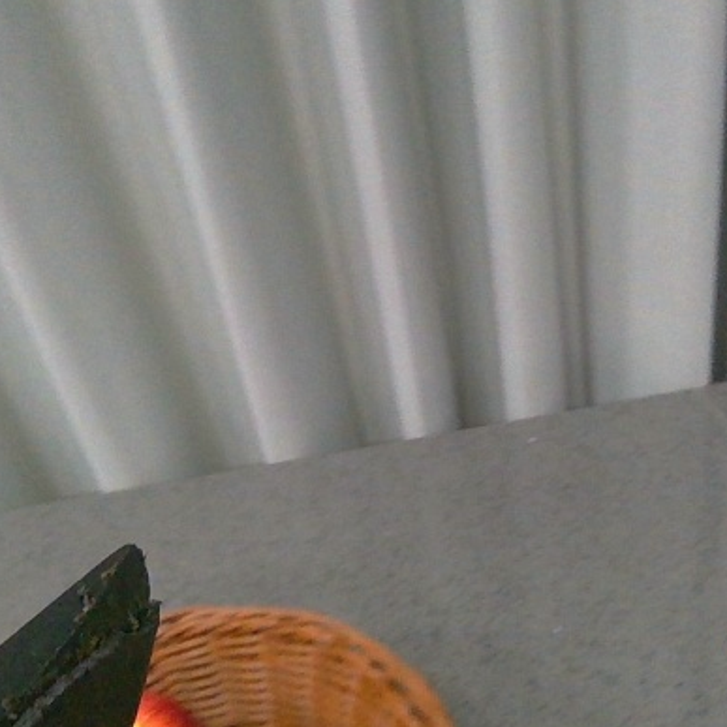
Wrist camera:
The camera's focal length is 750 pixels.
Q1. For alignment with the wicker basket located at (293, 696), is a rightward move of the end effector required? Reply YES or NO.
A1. NO

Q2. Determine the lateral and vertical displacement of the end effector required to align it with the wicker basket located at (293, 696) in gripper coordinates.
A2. left by 49 millimetres, down by 223 millimetres

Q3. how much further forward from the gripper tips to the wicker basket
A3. approximately 149 millimetres

